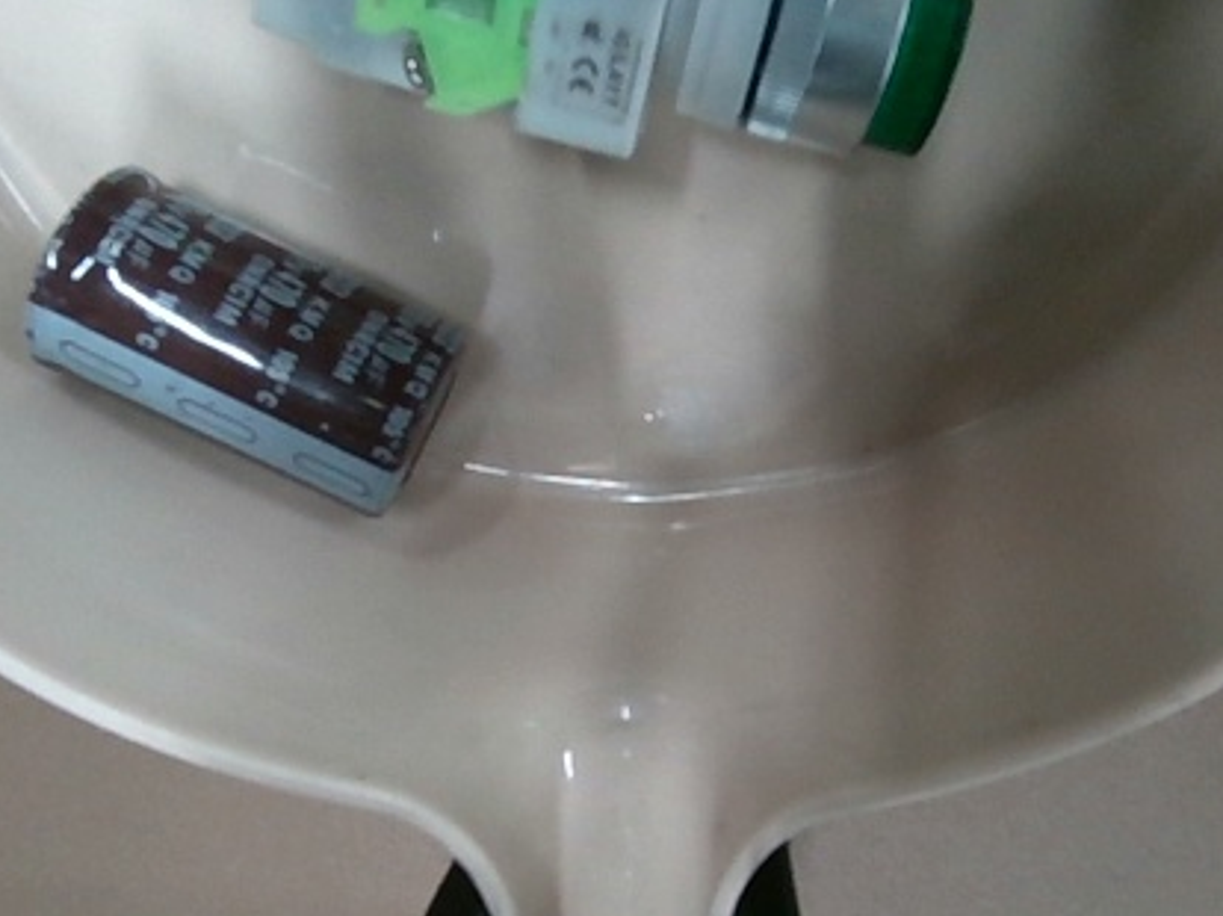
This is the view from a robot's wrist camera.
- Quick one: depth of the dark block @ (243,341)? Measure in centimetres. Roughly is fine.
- 16 centimetres
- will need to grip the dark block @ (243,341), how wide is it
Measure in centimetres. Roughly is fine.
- 3 centimetres
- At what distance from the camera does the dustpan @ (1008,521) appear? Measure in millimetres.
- 166 millimetres
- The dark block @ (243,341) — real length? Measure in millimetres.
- 57 millimetres
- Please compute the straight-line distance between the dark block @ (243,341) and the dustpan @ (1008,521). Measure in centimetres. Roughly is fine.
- 11 centimetres
